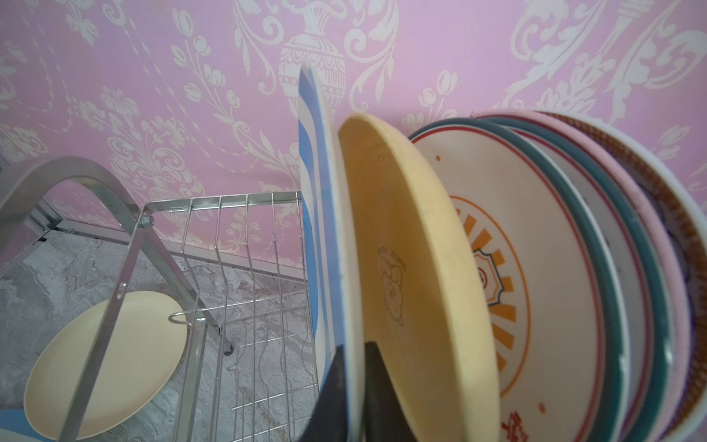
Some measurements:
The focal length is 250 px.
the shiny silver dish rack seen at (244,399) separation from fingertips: 424 millimeters
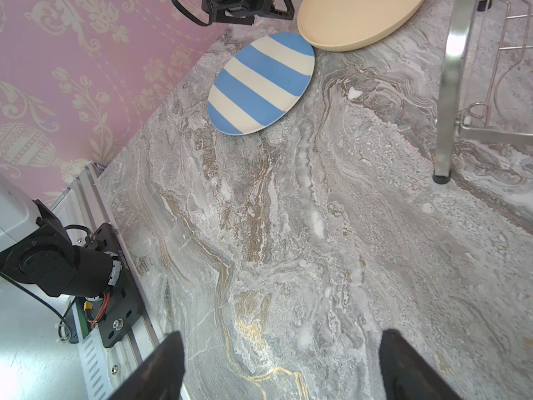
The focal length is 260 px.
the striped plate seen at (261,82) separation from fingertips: 422 millimeters
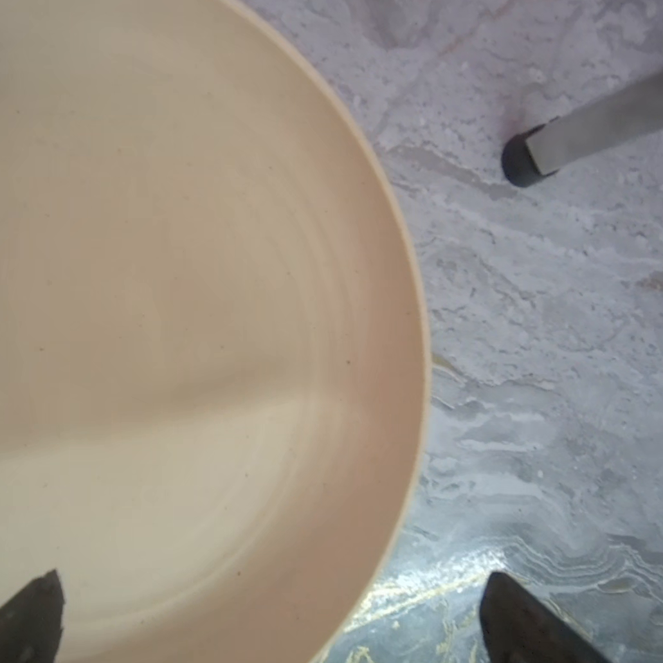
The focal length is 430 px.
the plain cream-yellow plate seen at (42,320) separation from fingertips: 94 millimeters
